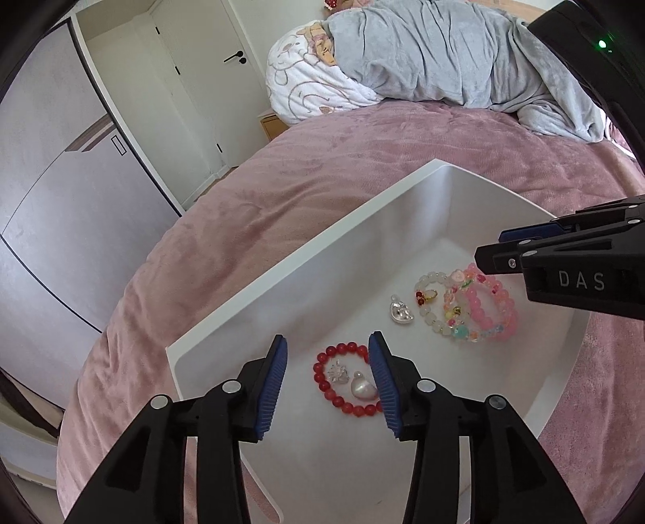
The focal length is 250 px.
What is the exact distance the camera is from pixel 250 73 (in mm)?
1237

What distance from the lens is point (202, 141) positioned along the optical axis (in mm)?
1878

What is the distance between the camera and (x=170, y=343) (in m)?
0.26

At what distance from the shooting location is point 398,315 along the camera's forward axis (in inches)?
8.81

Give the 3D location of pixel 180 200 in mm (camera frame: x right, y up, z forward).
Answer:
(-1302, 701, 1881)

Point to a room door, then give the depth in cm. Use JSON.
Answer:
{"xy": [210, 81], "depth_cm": 135.9}

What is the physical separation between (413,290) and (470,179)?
0.12 metres

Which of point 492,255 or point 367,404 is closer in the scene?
point 492,255

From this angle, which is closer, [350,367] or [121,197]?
[350,367]

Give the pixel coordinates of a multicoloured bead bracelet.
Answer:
[457, 318]

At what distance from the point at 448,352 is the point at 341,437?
118 mm

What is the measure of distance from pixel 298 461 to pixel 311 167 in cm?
44.6

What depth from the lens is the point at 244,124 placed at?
168.7 centimetres

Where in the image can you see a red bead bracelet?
[322, 379]

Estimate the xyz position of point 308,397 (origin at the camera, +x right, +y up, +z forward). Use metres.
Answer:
(-0.014, -0.105, 0.200)

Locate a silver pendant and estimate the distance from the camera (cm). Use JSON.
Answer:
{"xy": [400, 312], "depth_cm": 22.5}

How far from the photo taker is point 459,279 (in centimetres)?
21.8

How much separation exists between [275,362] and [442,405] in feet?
0.21

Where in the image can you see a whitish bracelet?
[427,282]

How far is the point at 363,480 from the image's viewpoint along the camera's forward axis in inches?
5.74

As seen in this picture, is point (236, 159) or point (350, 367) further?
point (236, 159)

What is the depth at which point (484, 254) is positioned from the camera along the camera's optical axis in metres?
0.13

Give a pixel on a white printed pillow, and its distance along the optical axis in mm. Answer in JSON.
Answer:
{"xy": [306, 88], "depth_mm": 588}
